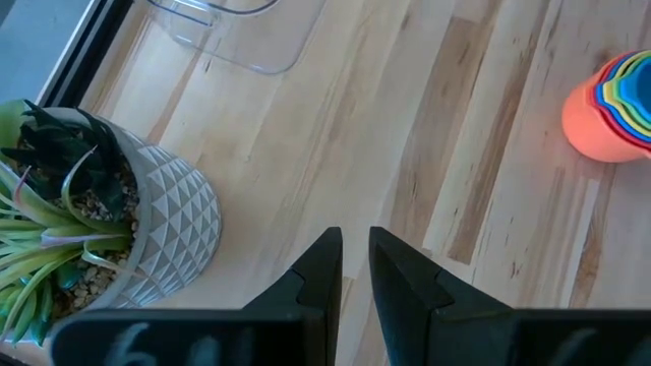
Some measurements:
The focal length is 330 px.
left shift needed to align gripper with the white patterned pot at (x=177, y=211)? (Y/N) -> Y
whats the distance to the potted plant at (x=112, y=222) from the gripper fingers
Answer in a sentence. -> The distance from the fingertips to the potted plant at (x=112, y=222) is 142 mm.
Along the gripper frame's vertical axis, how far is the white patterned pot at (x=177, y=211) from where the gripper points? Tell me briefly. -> The gripper should go 33 mm down.
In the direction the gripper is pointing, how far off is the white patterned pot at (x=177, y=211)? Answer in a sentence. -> Along the tool axis, the white patterned pot at (x=177, y=211) sits beyond the tool tip by 96 mm.
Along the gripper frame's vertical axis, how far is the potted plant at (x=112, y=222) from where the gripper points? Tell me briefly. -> Go 23 mm down.
